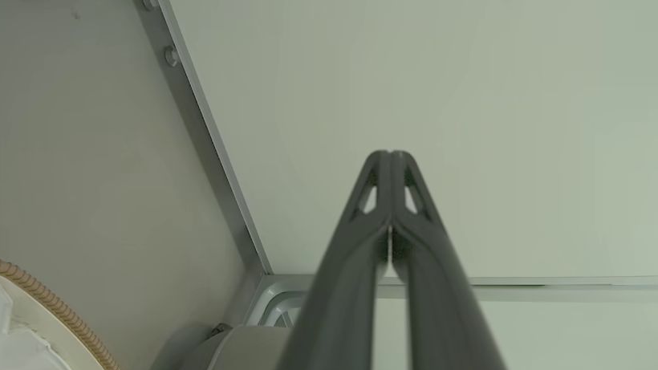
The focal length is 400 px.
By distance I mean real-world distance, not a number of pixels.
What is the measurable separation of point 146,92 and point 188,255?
11.90 inches

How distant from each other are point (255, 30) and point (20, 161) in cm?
33.5

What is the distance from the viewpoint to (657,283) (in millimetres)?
750

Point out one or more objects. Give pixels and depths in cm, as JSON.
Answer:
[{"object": "basket", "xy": [26, 315], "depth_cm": 37.4}]

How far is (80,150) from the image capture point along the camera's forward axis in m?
0.554

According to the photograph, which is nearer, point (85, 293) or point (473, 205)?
point (85, 293)

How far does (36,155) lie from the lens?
0.499 metres

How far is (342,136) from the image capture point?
684mm

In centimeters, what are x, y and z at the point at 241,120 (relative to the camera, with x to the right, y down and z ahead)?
(-15.2, -11.3, 70.9)

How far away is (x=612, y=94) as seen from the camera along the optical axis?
526 mm

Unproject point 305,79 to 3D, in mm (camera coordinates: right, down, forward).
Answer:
(-37, -168, 631)

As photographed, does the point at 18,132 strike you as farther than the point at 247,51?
No

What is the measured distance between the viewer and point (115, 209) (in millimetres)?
616

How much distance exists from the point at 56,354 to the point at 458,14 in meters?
0.595

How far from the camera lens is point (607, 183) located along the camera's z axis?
24.58 inches

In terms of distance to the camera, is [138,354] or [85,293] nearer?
[85,293]

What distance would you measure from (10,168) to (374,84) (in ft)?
1.528

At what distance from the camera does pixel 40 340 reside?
1.309 feet
